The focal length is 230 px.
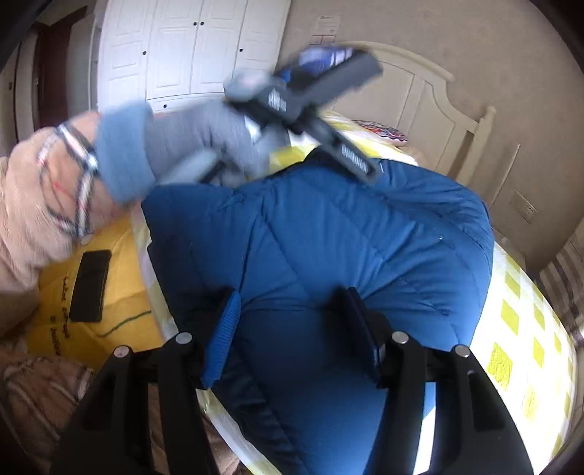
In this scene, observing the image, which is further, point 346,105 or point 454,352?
point 346,105

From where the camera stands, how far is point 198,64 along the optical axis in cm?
131.4

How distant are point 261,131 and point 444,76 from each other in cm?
122.6

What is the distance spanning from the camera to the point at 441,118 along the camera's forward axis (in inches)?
32.44

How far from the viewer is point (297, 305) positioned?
0.116 m

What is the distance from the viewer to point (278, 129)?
0.161m

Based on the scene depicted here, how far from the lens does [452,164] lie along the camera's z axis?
87.8cm

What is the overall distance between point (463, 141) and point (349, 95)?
0.774 meters

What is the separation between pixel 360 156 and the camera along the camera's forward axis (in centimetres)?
16.4

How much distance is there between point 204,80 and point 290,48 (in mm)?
807

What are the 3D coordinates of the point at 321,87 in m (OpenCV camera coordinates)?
(0.024, -0.123, 0.150)

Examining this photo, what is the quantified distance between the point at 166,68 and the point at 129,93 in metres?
0.368

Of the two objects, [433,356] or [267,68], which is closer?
[433,356]

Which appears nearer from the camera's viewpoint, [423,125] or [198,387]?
[198,387]

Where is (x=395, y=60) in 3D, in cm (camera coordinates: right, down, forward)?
(58.3, -100.6, 85.4)

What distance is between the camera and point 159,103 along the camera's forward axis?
4.496 feet

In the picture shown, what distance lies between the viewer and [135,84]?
3.727ft

